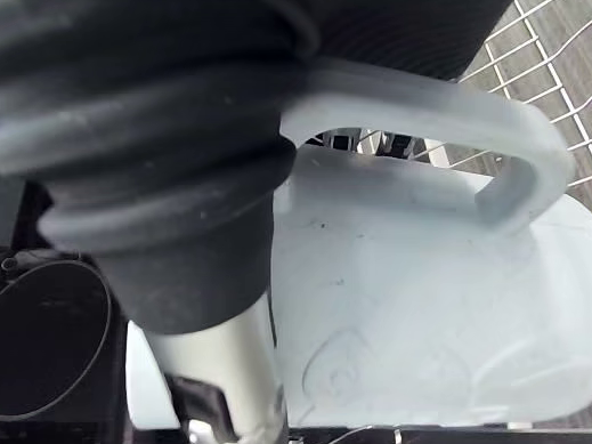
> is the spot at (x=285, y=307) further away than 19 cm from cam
no
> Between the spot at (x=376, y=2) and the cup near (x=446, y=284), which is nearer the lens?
Pretty sure it's the spot at (x=376, y=2).
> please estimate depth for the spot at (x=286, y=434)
That's 9.1 cm.
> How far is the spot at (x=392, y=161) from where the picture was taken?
Close to 11.6 cm.
